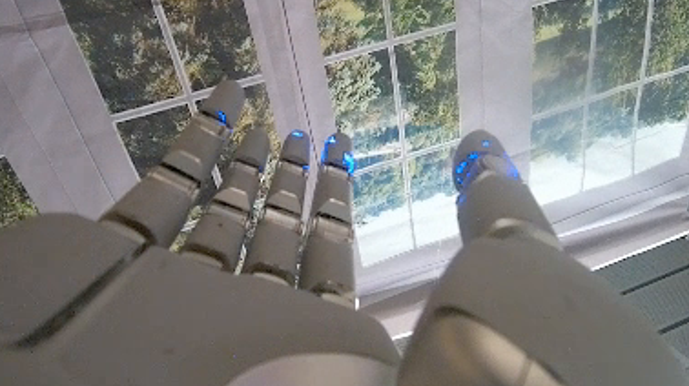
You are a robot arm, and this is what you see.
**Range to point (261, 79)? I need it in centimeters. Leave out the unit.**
63.0

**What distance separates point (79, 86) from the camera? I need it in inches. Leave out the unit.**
22.0

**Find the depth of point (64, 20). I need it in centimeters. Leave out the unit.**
52.3

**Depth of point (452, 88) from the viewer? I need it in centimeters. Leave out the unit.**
72.6

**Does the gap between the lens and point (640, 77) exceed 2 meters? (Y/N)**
N.

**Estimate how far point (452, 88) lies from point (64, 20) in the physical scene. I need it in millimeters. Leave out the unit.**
600

